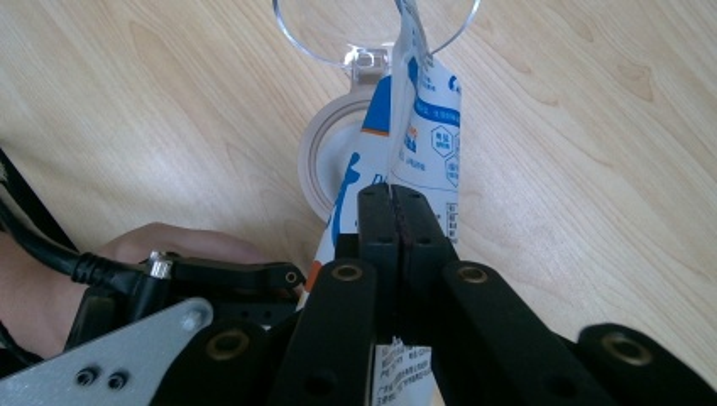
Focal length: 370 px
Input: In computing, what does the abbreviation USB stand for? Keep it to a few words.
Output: Universal Serial Bus
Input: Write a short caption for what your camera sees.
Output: Black gripper holding a blue-and-white packet
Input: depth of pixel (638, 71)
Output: From the viewpoint of this photo, pixel (638, 71) is 0.292 meters away.
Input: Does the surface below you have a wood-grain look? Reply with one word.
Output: Yes
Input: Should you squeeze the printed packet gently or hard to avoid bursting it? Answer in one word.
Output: Gently
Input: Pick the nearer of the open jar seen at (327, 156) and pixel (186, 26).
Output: When the open jar seen at (327, 156) and pixel (186, 26) are compared by distance to the camera, the closer is the open jar seen at (327, 156).
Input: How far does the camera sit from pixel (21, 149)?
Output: In this image, the depth of pixel (21, 149) is roughly 0.284 meters.
